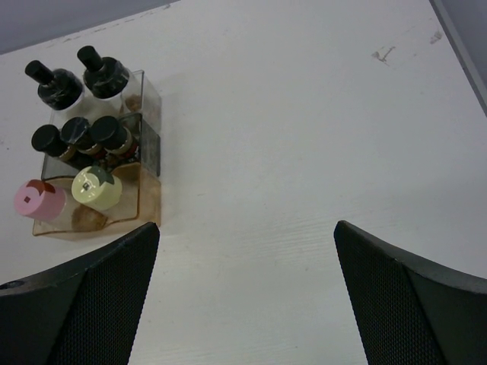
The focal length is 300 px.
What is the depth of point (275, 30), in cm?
51.3
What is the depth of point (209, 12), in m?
0.565
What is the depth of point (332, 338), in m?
0.338
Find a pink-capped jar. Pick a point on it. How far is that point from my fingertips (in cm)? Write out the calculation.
Where the fingertips would meet: at (246, 223), depth ≈ 14.9 cm
Pink-capped jar: at (39, 201), depth ≈ 35.6 cm
Ahead = object depth - fingertip depth = 35.6 - 14.9 = 20.7 cm
Right of the fingertips ≈ -25.1 cm
Down from the fingertips ≈ -0.1 cm
Total distance = √(ahead² + right² + down²) = √(20.7² + (-25.1)² + (-0.1)²) = 32.5 cm
